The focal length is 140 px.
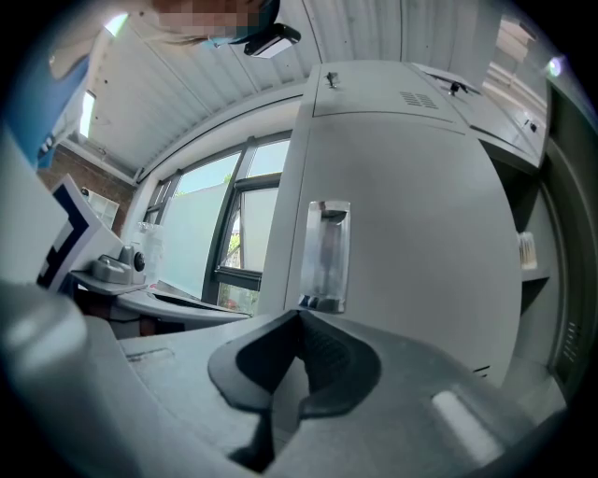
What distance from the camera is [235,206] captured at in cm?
127.7

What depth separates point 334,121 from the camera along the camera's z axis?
0.18 m

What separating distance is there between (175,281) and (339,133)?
2022mm

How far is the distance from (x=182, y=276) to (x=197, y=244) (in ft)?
1.40

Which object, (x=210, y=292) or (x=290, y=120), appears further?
(x=290, y=120)

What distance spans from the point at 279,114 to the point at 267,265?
166.1 cm

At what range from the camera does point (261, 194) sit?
129.7cm

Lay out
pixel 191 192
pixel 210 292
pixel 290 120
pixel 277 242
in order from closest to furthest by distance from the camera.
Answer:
1. pixel 277 242
2. pixel 210 292
3. pixel 290 120
4. pixel 191 192

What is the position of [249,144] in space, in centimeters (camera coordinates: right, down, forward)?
(-58.6, -110.0, 140.3)

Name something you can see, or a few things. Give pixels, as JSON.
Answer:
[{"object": "grey locker door", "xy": [392, 234]}]

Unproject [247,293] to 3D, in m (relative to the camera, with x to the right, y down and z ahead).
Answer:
(-0.454, 0.473, 1.136)

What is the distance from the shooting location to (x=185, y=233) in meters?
1.46

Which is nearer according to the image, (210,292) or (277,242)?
(277,242)

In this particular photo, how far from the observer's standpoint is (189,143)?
5.029ft

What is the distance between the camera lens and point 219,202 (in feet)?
4.61

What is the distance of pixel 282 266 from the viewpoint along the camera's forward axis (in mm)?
138

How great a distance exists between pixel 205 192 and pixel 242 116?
1.02 meters

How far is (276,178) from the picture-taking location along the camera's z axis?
114.4cm
